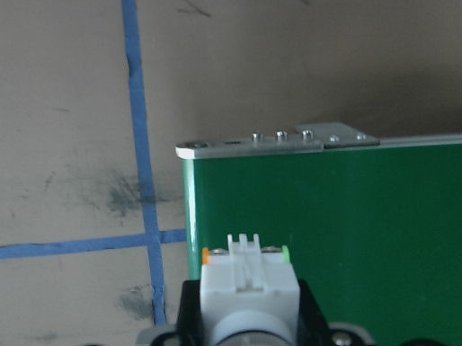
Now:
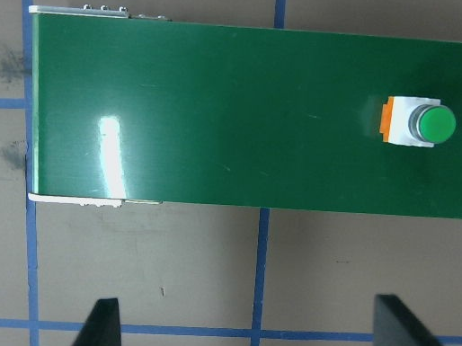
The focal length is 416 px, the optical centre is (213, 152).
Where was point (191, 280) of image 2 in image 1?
out of view
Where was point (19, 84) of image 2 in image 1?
[136, 216]
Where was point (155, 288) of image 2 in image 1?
out of view
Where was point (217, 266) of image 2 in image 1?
out of view
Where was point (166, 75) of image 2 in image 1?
[377, 220]
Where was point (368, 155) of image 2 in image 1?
out of view
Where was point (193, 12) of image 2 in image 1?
[361, 99]
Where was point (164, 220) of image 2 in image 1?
out of view
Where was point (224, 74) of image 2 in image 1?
[455, 208]
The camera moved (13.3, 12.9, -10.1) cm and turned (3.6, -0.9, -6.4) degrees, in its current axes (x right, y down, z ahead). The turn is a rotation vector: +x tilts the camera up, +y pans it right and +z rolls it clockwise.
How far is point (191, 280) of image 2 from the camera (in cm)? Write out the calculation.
Match in image 1: out of view, so can't triangulate
Depth ≈ 44.3 cm
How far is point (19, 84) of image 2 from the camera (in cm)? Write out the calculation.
Match in image 1: (136, 216)
Lens distortion: small
With the camera's turn undone = (136, 216) rotated by (-3.6, 0.9, 6.4) degrees = (134, 234)
Shift in y = 234 − 84 = 150 px
Pixels from centre = 234 − 152 = 82 px
Depth = (focal length × move down − pixels from centre × move ahead) ÷ shift = (416 × 12.9 − 82 × (-10.1)) ÷ 150 = (5366.4 − (-828.2)) ÷ 150 = 6194.6 ÷ 150 = 41.3 cm
